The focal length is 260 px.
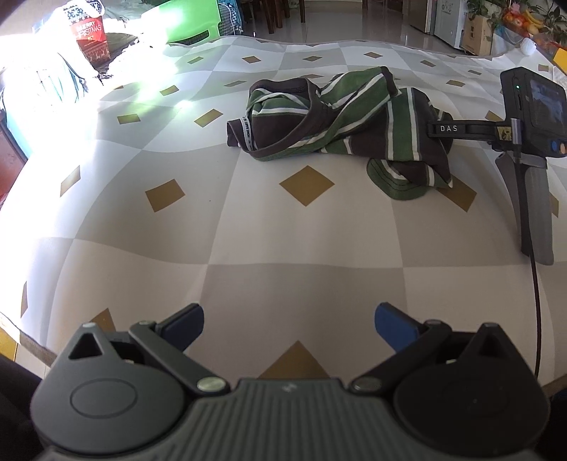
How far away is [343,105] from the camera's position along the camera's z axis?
0.851 feet

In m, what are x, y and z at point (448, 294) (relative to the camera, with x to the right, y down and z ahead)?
(0.134, 0.042, 0.191)

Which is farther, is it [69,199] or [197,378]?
[69,199]

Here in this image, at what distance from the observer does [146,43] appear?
2.161 feet

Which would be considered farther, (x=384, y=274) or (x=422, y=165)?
(x=422, y=165)

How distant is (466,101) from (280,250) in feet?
1.49

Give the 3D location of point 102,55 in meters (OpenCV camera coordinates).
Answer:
(-0.657, -0.667, 0.567)

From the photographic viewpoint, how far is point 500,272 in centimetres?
19.3

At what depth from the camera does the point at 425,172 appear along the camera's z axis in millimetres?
240

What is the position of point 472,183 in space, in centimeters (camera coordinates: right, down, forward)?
(21.9, -7.3, 25.5)

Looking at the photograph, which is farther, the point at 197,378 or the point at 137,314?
the point at 137,314

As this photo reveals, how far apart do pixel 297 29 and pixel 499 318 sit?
259.1 centimetres

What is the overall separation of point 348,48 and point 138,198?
2.391 feet

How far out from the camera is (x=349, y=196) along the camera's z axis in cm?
25.6

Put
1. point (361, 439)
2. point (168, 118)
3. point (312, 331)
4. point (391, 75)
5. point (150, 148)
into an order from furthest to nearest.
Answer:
point (168, 118)
point (150, 148)
point (391, 75)
point (312, 331)
point (361, 439)

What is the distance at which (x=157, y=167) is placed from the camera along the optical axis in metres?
0.33

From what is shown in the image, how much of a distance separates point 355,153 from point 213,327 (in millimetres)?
227

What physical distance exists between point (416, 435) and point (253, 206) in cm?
24.4

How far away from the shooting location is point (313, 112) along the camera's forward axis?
0.26 metres

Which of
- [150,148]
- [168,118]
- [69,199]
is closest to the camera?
[69,199]

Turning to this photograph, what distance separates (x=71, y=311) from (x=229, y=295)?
0.17 meters

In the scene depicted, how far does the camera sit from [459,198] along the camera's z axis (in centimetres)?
24.4

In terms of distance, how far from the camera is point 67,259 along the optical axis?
214mm
